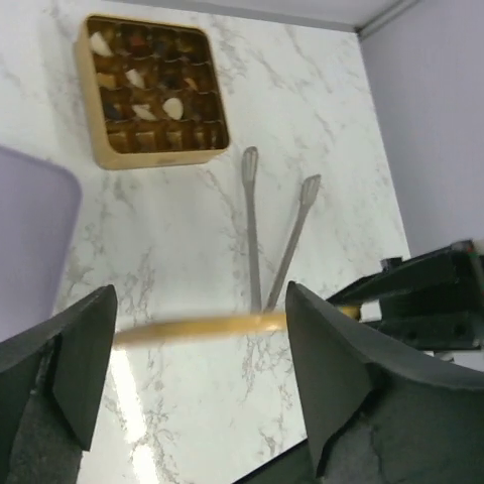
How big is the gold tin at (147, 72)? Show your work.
Physical size ≈ 18.8 cm
Edges: (137, 20), (165, 165)
Size in the image = √((165 - 137)² + (165 - 20)²) = 148 px
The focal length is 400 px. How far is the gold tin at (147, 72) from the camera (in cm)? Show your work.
Depth = focal length · physical size / size in the image = 400 · 18.8 / 148 = 50.8 cm
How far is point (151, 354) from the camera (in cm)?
51.8
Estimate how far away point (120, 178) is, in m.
0.53
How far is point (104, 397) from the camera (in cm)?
48.1
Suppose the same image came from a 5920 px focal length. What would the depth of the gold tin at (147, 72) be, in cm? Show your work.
Depth = focal length · physical size / size in the image = 5920 · 18.8 / 148 = 752.0 cm
